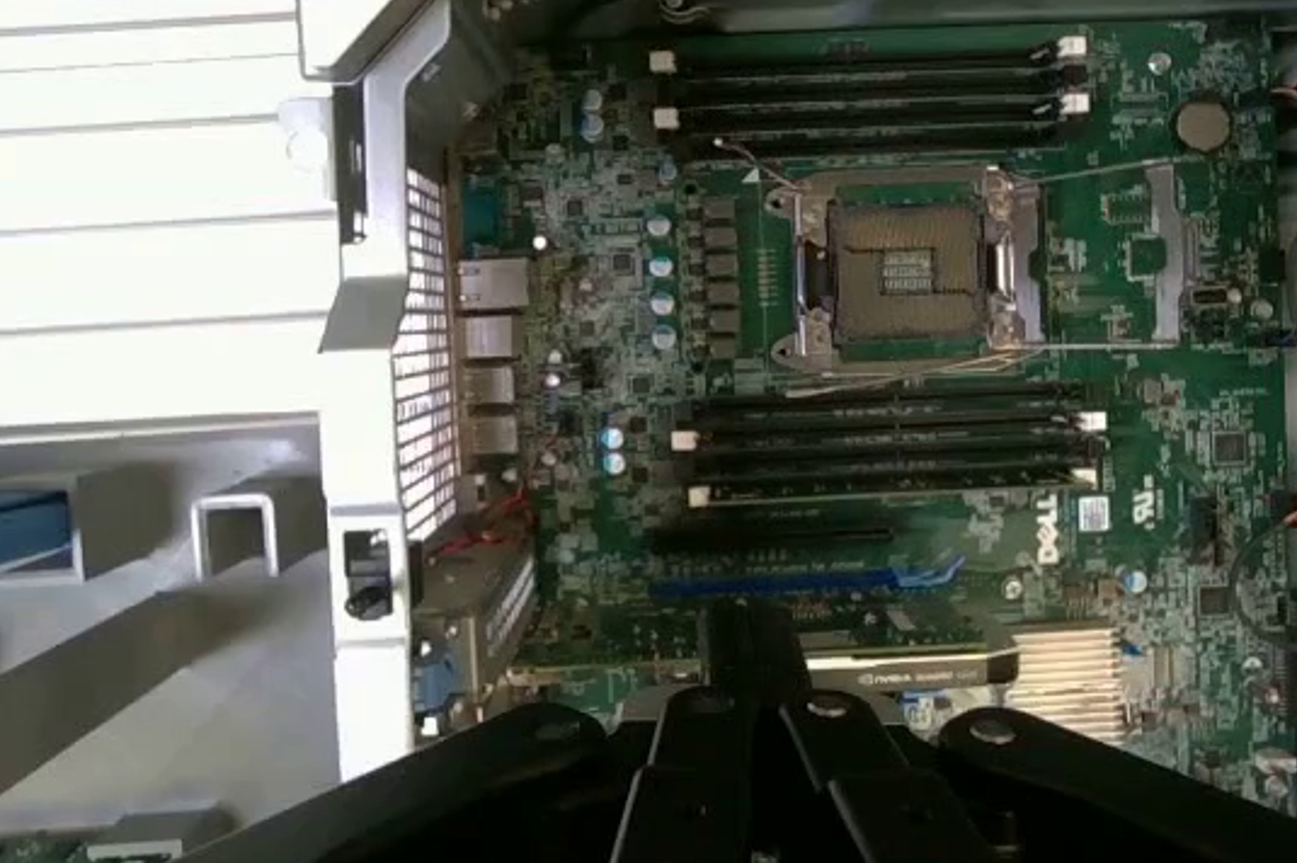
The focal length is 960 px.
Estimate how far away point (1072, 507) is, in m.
0.362
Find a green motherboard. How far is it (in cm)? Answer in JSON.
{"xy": [900, 316], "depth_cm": 35.7}
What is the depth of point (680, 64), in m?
0.347
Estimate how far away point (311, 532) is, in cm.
36.4
